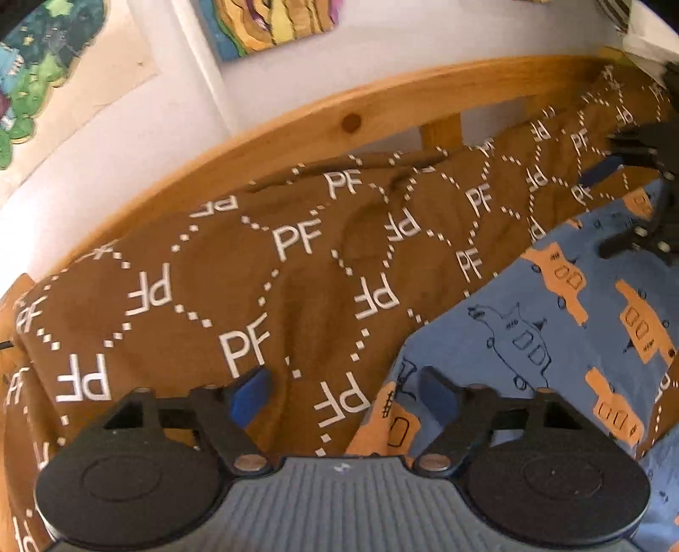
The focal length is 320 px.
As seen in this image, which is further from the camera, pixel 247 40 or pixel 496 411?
pixel 247 40

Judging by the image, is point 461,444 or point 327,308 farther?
point 327,308

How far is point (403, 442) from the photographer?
142 millimetres

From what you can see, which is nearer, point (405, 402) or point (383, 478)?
point (383, 478)

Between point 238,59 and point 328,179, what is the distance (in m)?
0.178

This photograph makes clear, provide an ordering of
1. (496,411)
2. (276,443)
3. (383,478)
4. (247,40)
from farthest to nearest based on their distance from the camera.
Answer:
(247,40)
(276,443)
(496,411)
(383,478)

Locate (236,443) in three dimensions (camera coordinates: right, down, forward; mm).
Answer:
(-25, 35, 66)

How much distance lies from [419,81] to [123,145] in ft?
0.996

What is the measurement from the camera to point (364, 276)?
196mm

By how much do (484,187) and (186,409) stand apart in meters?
0.288

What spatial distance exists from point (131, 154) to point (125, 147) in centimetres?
1.0

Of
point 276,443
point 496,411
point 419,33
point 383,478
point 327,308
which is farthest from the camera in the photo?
point 419,33

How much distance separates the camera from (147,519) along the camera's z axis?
1.42 inches

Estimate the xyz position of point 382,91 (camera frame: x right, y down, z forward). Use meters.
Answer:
(0.037, -0.191, 0.248)

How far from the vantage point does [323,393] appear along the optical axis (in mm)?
155

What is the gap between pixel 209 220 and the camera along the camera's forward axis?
6.72 inches

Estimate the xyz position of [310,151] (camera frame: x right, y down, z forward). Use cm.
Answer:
(-2.8, -12.2, 24.7)

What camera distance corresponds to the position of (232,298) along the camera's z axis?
0.157 metres

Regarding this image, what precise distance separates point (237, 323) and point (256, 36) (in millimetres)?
277

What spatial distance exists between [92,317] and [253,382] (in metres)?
0.097

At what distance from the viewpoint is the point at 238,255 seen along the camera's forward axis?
16.7 cm

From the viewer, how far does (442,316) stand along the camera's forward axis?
193 millimetres

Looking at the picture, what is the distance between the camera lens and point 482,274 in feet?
0.743
